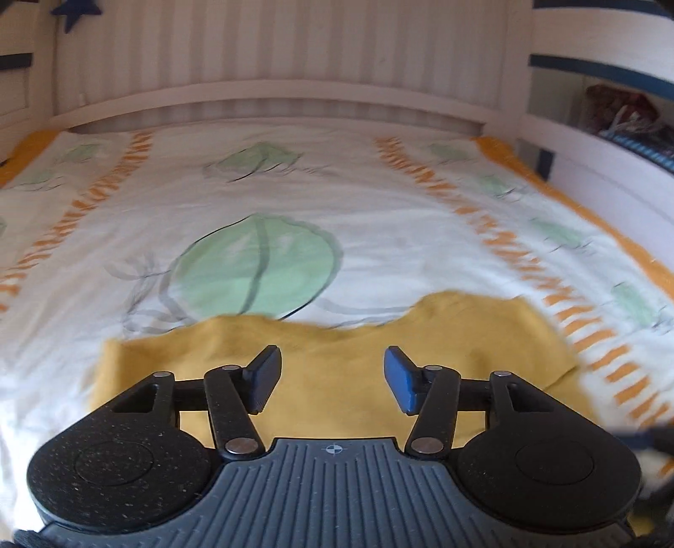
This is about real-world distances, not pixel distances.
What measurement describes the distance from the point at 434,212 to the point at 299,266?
0.992 feet

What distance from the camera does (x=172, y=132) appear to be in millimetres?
845

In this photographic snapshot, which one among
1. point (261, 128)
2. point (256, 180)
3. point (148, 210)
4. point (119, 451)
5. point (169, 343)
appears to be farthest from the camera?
point (261, 128)

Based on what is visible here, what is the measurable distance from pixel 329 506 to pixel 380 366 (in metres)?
0.222

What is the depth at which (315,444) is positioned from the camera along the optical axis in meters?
0.062

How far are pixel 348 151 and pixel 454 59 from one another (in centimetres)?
65.1

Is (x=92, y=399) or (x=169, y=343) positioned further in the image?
(x=169, y=343)

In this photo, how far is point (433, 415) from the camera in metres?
0.073

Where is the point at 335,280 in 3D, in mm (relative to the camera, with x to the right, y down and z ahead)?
(3, -2, 376)

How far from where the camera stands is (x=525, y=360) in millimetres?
269

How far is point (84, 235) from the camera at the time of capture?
1.397 feet

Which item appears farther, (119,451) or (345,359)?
(345,359)

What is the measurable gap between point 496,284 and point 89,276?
56.7 cm

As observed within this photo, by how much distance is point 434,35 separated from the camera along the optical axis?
0.876 meters

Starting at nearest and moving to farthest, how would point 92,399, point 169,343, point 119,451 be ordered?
point 119,451 < point 92,399 < point 169,343

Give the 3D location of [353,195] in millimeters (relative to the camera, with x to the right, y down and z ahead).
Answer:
(38, -170, 598)

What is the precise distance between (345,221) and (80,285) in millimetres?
423

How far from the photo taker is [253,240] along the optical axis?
0.453 meters

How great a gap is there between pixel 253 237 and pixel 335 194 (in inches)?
8.48

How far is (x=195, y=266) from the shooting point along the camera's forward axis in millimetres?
391

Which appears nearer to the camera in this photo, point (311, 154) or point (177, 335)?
point (177, 335)

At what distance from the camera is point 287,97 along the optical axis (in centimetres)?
92.5

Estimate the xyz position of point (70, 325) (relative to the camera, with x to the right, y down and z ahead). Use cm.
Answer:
(-30.8, 5.0, 26.7)
